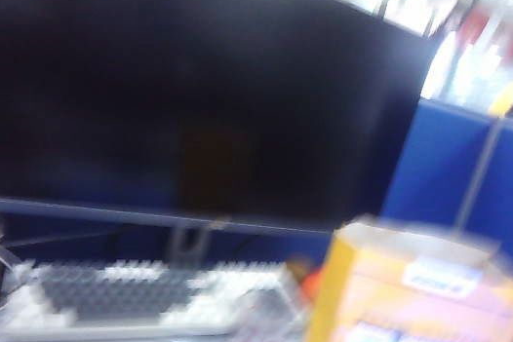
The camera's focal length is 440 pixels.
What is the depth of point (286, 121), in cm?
64.8
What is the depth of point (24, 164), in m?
0.522
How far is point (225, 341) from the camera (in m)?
0.658
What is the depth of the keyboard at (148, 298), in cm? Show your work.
True span: about 43.3 cm
Edge pixels: (7, 304), (298, 293)
Span in pixels = sqrt((298 - 7)^2 + (304 - 293)^2) = 291 px
Depth = focal length * true span / span in pixels = 440 * 43.3 / 291 = 65.5 cm
